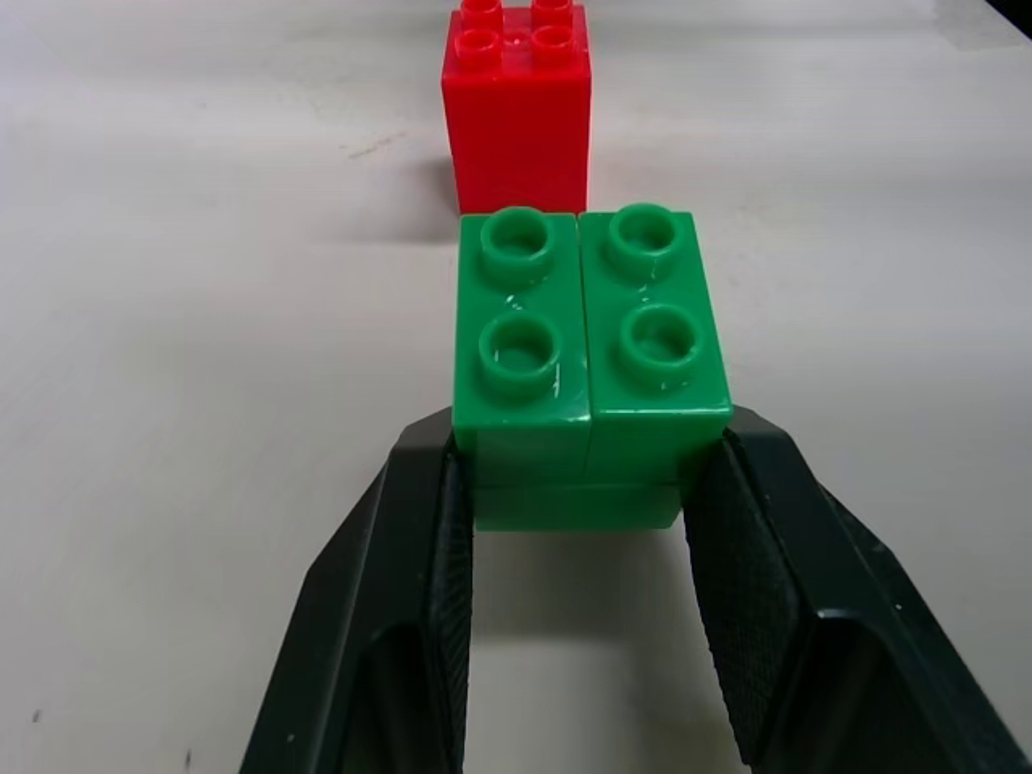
(1) Looking at the picture, what's the actual width of the green cube near 521,410, in millimeters?
Solution: 16 mm
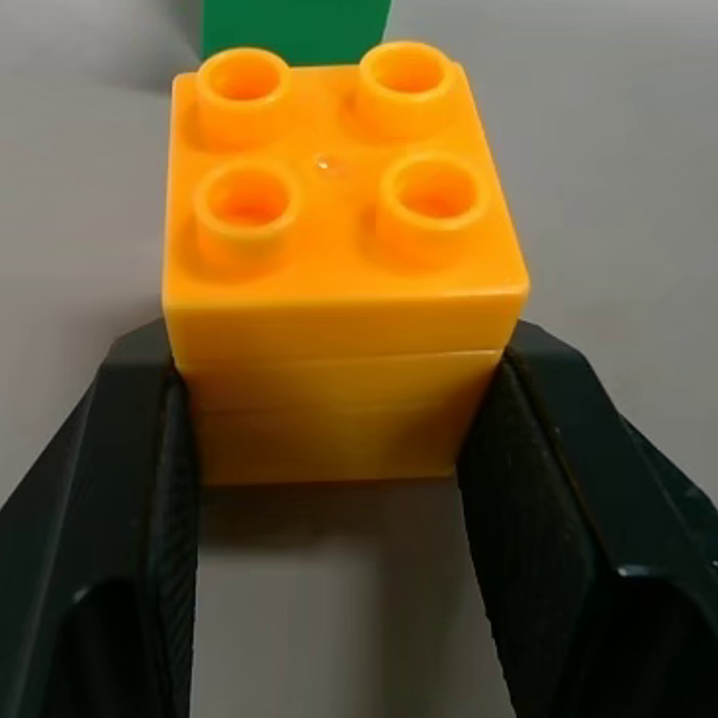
(2) Looking at the picture, what's the actual width of the toy near 349,278, in millimeters?
Solution: 33 mm
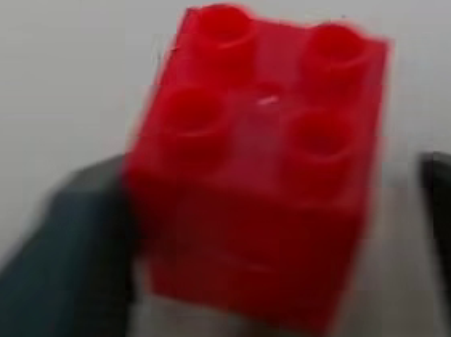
(3) Looking at the picture, what's the actual width of the red cube, in millimeters?
Solution: 31 mm
